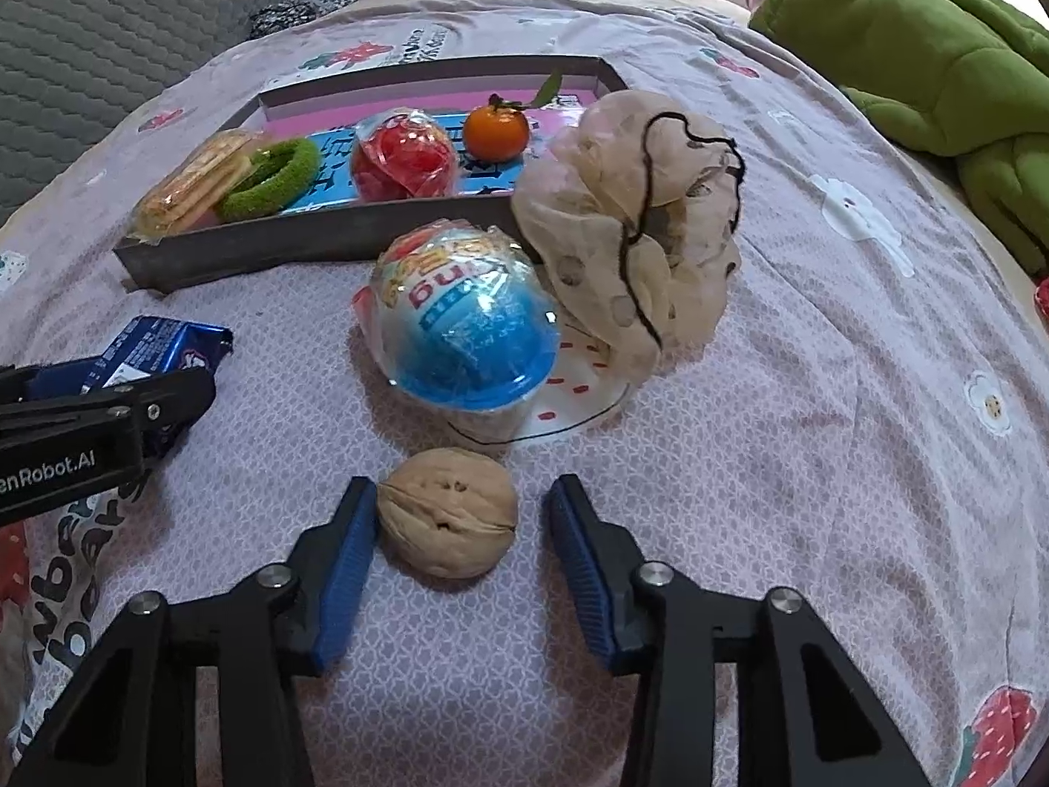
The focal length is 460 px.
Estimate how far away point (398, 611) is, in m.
0.10
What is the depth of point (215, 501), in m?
0.12
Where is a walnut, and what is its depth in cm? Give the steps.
Position in the image: (447, 512)
Opposite edges: (377, 515), (518, 515)
Span in pixels = 518 - 377 = 141 px
True span ≈ 3.3 cm
Depth = focal length * true span / span in pixels = 460 * 3.3 / 141 = 10.8 cm
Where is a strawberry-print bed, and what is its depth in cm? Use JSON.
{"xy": [806, 446], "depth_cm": 11.8}
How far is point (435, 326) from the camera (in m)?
0.11
